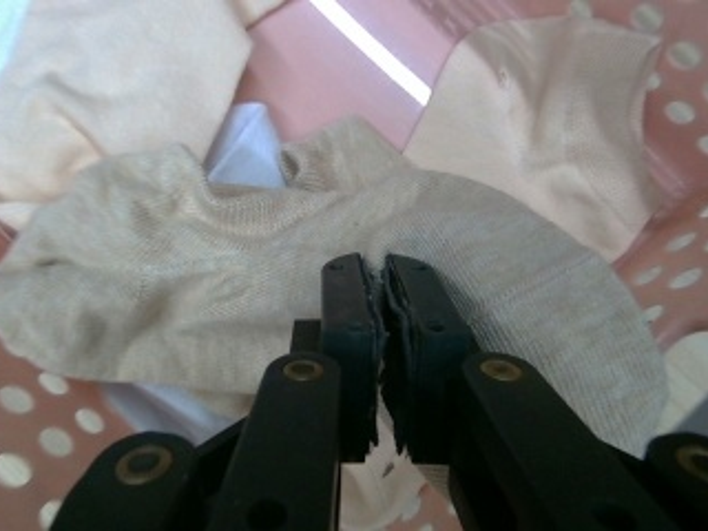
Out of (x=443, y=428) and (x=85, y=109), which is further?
(x=85, y=109)

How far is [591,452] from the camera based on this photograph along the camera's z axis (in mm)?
55

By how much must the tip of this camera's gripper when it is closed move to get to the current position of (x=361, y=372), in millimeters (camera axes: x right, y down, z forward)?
(-2, 11, -34)

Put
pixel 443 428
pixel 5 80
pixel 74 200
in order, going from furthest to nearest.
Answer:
pixel 5 80, pixel 74 200, pixel 443 428

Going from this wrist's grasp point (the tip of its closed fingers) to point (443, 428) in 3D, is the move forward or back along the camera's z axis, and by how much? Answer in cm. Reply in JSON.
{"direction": "back", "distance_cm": 3.5}

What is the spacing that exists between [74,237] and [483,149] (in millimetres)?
135

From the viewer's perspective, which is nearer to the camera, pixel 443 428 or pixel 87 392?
pixel 443 428

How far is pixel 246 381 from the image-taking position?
0.129 meters

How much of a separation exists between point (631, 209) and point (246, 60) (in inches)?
5.44

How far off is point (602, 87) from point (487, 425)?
0.133 meters

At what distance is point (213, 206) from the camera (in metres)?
0.135

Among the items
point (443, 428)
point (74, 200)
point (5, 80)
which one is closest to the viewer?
point (443, 428)

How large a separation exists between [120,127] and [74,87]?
2.2 cm

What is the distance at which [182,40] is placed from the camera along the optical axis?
0.154m

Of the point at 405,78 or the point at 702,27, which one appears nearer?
the point at 702,27

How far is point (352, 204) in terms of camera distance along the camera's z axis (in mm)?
140

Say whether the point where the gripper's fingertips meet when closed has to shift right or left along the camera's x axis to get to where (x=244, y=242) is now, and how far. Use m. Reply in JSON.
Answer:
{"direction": "left", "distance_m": 0.036}

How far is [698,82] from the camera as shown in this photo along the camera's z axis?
0.144 meters

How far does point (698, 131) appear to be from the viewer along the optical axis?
15.7 cm

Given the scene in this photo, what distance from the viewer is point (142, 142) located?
0.147m

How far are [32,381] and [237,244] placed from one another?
0.068 metres

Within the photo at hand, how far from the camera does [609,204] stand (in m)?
0.167

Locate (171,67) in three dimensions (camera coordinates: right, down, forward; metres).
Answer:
(-0.059, -0.064, 0.152)

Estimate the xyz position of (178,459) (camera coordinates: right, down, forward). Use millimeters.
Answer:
(-21, 23, 56)

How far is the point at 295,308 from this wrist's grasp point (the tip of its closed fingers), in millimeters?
28

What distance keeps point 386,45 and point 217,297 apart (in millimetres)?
109

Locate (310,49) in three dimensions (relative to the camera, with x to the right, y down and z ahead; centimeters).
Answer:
(-1.6, -7.8, 17.3)
